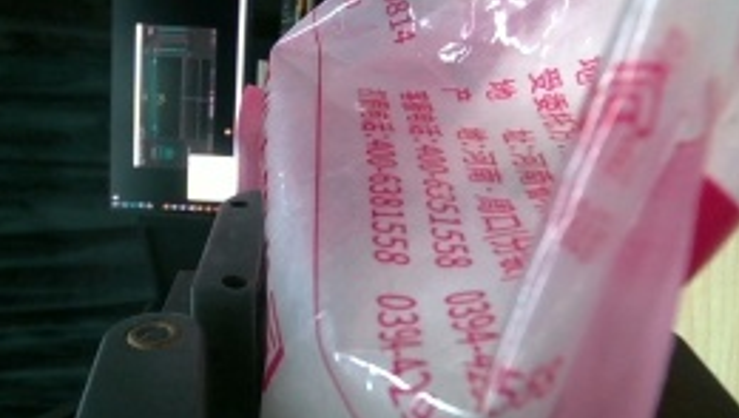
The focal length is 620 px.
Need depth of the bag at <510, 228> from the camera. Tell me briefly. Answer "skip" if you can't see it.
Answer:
7.9 centimeters, roughly.
